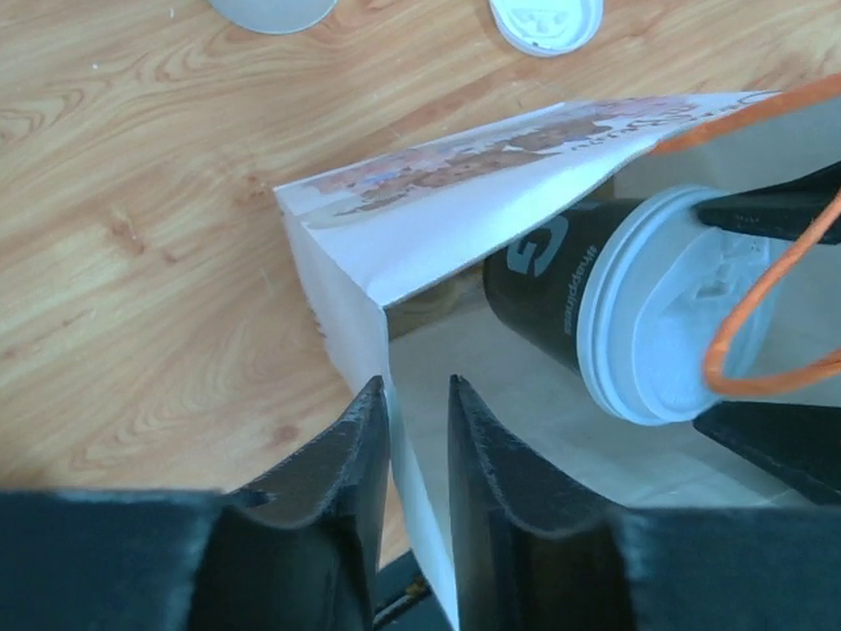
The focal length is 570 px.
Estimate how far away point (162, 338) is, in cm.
37.8
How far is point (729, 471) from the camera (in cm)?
22.8
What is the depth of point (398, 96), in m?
0.42
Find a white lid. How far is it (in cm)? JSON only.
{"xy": [547, 26], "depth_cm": 44.2}
